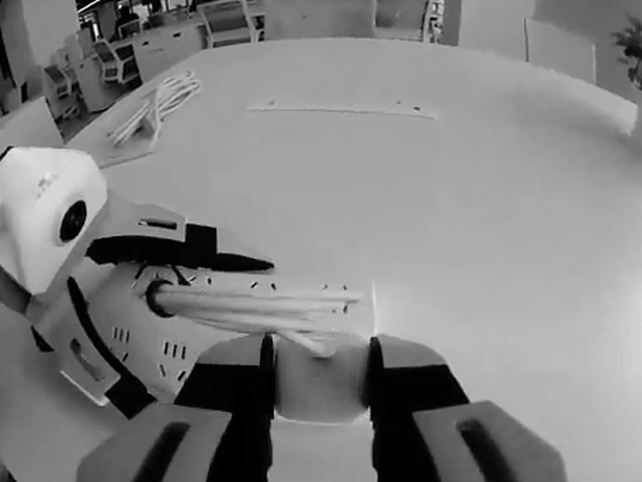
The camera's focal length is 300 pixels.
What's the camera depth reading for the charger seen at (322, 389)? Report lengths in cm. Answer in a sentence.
The charger seen at (322, 389) lies at roughly 10 cm from the camera.
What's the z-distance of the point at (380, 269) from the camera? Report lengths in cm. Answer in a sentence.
From where the picture was taken, the point at (380, 269) is about 22 cm away.
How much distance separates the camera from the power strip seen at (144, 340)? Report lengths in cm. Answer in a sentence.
The power strip seen at (144, 340) appears at a camera distance of 16 cm.
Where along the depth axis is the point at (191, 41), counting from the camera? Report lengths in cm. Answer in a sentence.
The point at (191, 41) appears at a camera distance of 197 cm.
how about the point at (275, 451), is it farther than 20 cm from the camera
No
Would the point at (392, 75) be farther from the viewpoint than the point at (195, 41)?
No
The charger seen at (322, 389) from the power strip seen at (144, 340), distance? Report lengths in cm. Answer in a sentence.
The distance separating the charger seen at (322, 389) and the power strip seen at (144, 340) is roughly 13 cm.
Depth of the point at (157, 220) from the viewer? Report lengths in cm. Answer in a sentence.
From where the picture was taken, the point at (157, 220) is about 18 cm away.
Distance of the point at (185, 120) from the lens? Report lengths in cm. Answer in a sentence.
The distance from the camera to the point at (185, 120) is 43 cm.
